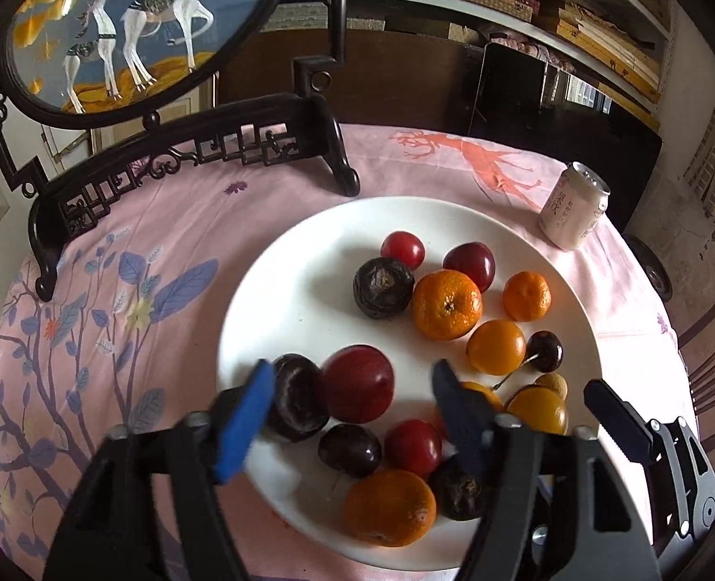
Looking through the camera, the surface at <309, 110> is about 10 inches away.
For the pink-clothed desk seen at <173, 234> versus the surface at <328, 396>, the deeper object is the pink-clothed desk seen at <173, 234>.
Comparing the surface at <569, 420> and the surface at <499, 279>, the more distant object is the surface at <499, 279>.
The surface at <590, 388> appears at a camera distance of 4 inches.
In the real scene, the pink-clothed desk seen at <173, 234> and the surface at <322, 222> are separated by 6 inches, point to point.
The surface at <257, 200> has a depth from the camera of 11 inches.
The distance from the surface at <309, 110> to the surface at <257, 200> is 4 inches.
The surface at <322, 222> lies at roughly 8 inches from the camera.
